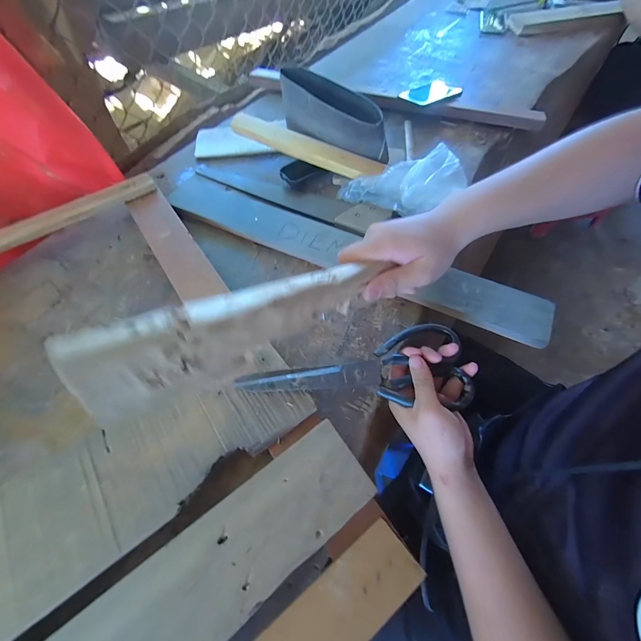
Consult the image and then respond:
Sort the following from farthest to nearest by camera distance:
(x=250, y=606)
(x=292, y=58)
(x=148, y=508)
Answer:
1. (x=292, y=58)
2. (x=148, y=508)
3. (x=250, y=606)

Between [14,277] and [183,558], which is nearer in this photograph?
[183,558]

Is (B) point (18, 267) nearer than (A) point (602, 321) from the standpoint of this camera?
Yes

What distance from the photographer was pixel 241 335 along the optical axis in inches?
7.93

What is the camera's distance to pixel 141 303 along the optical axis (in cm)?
43.7

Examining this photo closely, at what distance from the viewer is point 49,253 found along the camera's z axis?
0.495 meters

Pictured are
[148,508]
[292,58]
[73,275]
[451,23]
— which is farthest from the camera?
[292,58]

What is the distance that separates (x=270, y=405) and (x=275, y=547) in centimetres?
12.9

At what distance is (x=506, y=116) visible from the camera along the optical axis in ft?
2.011

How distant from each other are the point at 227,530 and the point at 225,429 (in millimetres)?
91

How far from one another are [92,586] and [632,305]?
1845mm

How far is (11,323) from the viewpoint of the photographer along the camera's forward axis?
1.398ft

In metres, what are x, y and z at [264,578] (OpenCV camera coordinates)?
(-0.049, 0.227, 0.249)

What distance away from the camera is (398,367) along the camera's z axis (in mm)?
342

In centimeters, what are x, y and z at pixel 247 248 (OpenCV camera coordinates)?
(-12.6, -12.3, 48.6)

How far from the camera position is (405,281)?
269 millimetres

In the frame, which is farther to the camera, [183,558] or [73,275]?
[73,275]

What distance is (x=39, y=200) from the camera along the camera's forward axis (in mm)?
610

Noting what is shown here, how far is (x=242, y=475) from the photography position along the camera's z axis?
1.053 feet

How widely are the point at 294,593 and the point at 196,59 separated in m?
2.802

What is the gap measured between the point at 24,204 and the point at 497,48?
1.306 meters

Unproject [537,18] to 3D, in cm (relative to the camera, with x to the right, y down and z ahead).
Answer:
(66.8, -92.9, 86.9)

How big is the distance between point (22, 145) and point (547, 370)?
166.6 centimetres
